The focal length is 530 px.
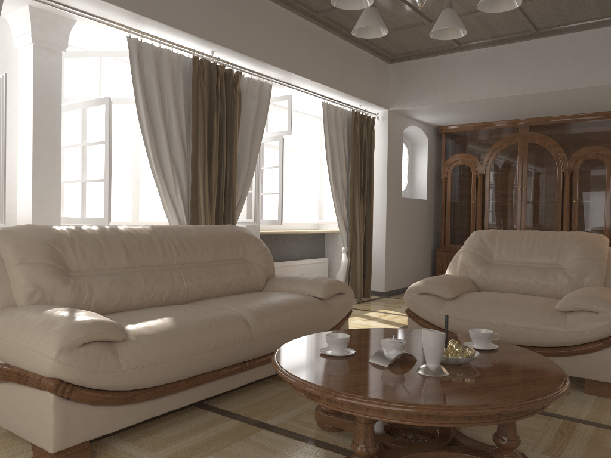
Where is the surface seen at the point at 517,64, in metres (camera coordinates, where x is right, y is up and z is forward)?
(2.24, 1.74, 5.59)

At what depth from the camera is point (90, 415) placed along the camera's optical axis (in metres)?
2.05

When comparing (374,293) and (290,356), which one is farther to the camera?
(374,293)

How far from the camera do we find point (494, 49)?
573 centimetres

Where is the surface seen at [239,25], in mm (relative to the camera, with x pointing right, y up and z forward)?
(-539, 1662, 4329)

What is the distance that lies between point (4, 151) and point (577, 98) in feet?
17.9

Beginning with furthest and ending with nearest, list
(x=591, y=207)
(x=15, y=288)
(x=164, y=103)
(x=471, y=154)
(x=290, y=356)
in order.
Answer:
(x=471, y=154) > (x=591, y=207) > (x=164, y=103) > (x=15, y=288) > (x=290, y=356)

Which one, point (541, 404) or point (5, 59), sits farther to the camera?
point (5, 59)

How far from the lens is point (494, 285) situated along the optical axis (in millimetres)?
3758

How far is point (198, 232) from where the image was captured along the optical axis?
3382mm

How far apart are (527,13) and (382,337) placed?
3871 millimetres

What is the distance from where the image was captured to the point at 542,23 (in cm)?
517

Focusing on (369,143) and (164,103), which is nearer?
(164,103)

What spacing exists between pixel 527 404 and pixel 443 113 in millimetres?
5423

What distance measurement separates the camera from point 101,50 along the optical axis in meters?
4.34

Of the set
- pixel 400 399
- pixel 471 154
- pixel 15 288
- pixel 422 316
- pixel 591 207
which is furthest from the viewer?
pixel 471 154

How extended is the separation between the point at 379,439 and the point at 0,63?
11.6ft

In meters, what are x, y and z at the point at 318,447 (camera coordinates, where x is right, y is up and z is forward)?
(0.06, -0.91, 2.21)

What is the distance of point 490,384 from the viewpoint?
1834 millimetres

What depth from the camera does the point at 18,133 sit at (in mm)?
3645

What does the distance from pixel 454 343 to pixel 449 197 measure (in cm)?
562

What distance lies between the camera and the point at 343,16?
5081 millimetres

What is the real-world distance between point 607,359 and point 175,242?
2.53m
